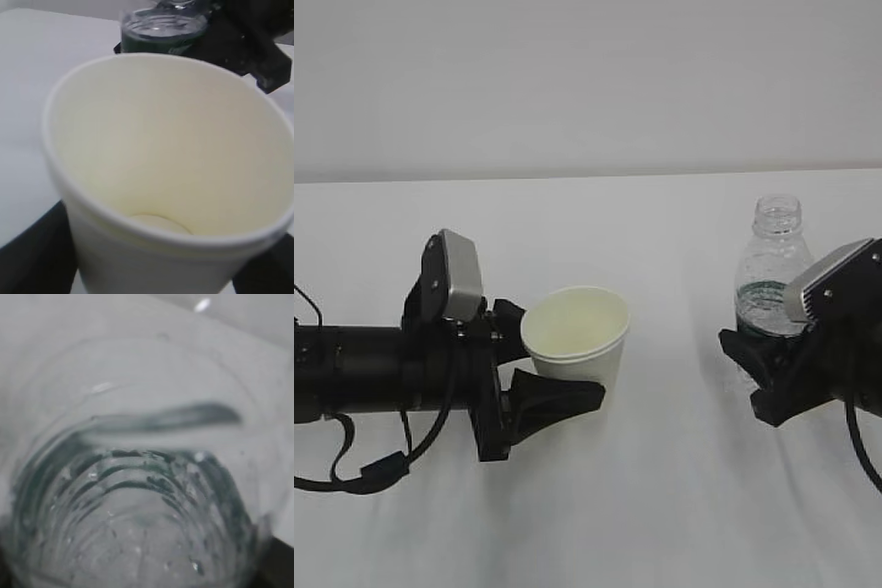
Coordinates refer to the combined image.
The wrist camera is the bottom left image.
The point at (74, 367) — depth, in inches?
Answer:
Approx. 11.4 in
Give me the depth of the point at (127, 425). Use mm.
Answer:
Approx. 268 mm
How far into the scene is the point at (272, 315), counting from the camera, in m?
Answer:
Approx. 0.387 m
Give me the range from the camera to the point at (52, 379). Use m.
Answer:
Approx. 0.275 m
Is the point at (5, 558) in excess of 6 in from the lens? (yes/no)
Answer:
No
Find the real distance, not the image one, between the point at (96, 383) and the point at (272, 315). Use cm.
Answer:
Approx. 25.4 cm
